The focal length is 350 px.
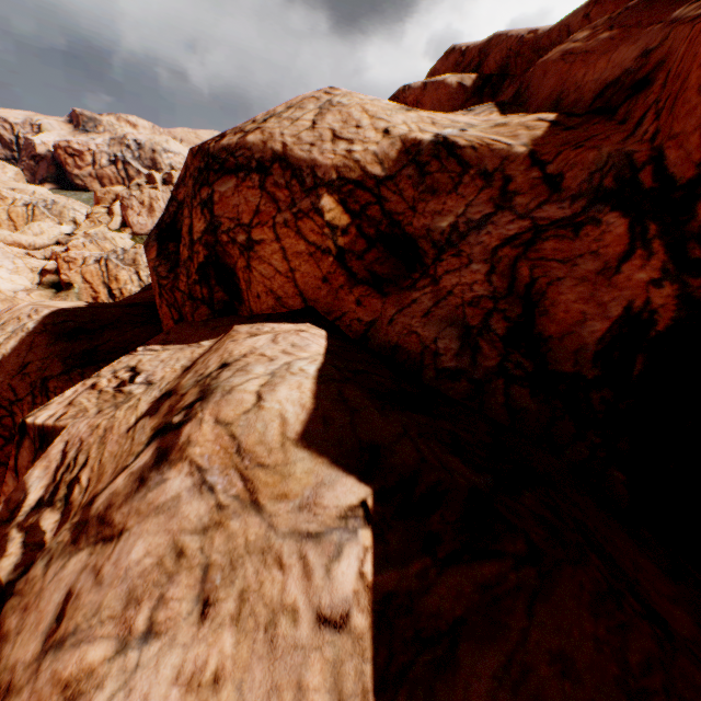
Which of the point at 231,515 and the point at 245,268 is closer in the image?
the point at 231,515

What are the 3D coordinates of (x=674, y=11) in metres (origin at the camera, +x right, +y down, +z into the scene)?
(8.02, -8.39, 8.68)

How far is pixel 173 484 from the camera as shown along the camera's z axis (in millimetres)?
4953

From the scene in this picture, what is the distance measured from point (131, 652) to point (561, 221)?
31.4 ft

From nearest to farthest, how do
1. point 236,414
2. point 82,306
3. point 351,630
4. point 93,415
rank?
point 351,630 → point 236,414 → point 93,415 → point 82,306

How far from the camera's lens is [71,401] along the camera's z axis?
8102mm

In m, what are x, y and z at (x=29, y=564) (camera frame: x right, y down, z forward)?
(-4.58, 3.05, 4.99)

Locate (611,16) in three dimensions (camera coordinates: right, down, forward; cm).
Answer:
(841, -1074, 1129)

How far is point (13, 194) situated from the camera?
199 feet

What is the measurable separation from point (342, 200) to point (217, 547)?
7.96m

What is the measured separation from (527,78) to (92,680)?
19.3 m

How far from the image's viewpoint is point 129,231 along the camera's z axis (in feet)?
167

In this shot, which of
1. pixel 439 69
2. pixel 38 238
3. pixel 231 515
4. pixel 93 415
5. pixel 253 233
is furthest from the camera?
pixel 38 238

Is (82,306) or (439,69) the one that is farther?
(439,69)

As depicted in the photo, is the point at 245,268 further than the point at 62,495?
Yes

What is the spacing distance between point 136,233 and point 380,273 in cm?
5456

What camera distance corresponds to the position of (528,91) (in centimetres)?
1294

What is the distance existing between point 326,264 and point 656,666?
879 cm

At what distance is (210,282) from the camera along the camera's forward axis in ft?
36.3

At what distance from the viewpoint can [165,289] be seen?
12.8 m

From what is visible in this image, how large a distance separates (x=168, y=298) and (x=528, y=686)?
13754mm

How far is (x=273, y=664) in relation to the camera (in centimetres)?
347

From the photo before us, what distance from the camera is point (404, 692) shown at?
3.26 metres
